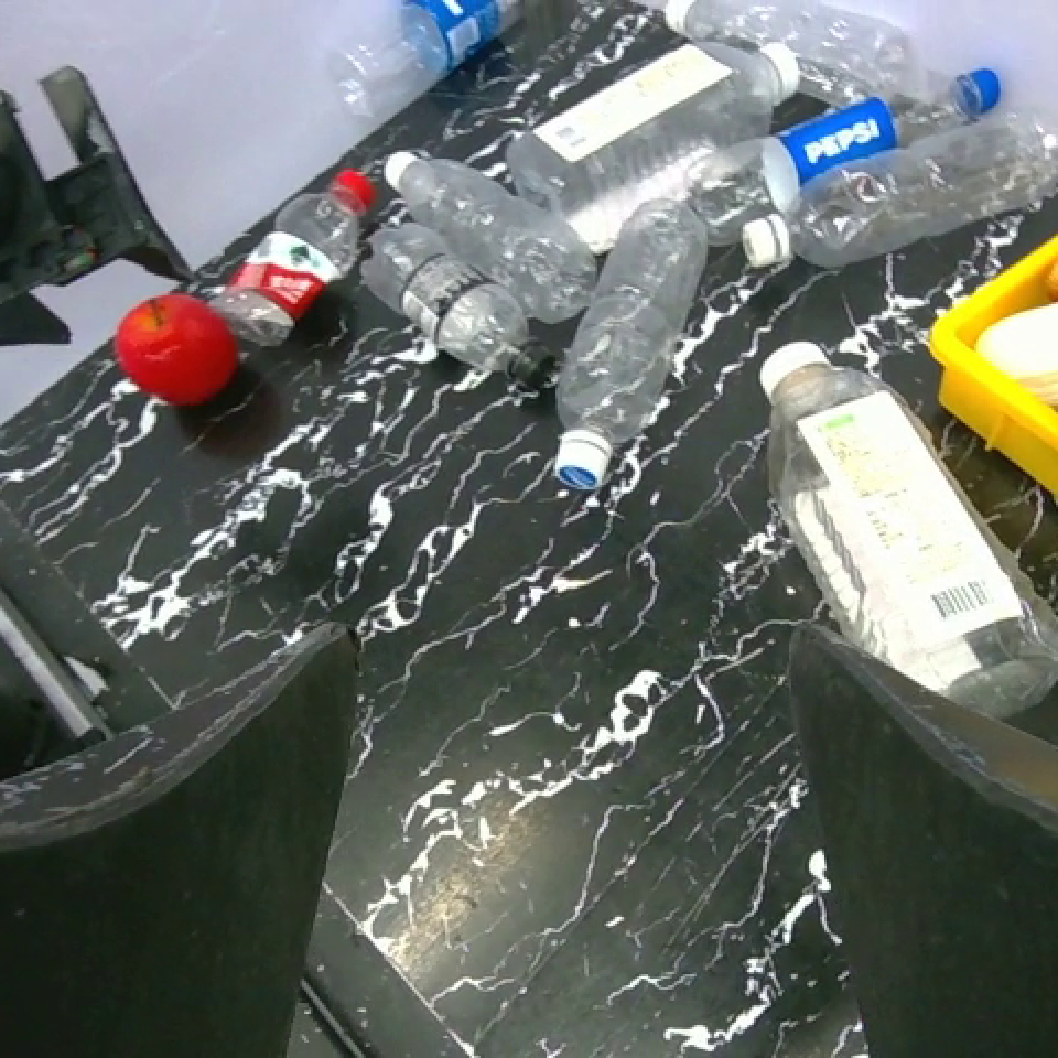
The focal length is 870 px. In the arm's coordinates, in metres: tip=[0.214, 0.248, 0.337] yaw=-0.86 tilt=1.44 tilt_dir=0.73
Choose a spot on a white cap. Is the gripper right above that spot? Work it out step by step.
White cap: pixel (585, 452)
Where the gripper would land: (708, 929)
Error right in the picture ≈ -0.047 m
Error up in the picture ≈ 0.255 m
Picture right, in the arm's axes = (cos(yaw), sin(yaw)) = (cos(-0.86), sin(-0.86)) = (0.652, -0.758)
Picture up, in the arm's axes = (-sin(yaw), cos(yaw)) = (0.758, 0.652)
Move = error right × picture right + error up × picture up = -0.047 × (0.652, -0.758) + 0.255 × (0.758, 0.652) = (0.163, 0.202) m
Target = tip + move = (0.214, 0.248) + (0.163, 0.202) = (0.377, 0.450) m
Distance to move = √(0.163² + 0.202²) = 0.260 m
Lined up (within 0.02 m)? 0.260 ≥ 0.02, so no
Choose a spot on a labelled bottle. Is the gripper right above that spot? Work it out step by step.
Labelled bottle: pixel (922, 585)
Where the gripper would land: (708, 929)
Error right in the picture ≈ 0.115 m
Error up in the picture ≈ 0.131 m
Picture right, in the arm's axes = (cos(yaw), sin(yaw)) = (cos(-0.86), sin(-0.86)) = (0.652, -0.758)
Picture up, in the arm's axes = (-sin(yaw), cos(yaw)) = (0.758, 0.652)
Move = error right × picture right + error up × picture up = 0.115 × (0.652, -0.758) + 0.131 × (0.758, 0.652) = (0.174, -0.002) m
Target = tip + move = (0.214, 0.248) + (0.174, -0.002) = (0.388, 0.246) m
Distance to move = √(0.174² + (-0.002)²) = 0.174 m
Lined up (within 0.02 m)? 0.174 ≥ 0.02, so no
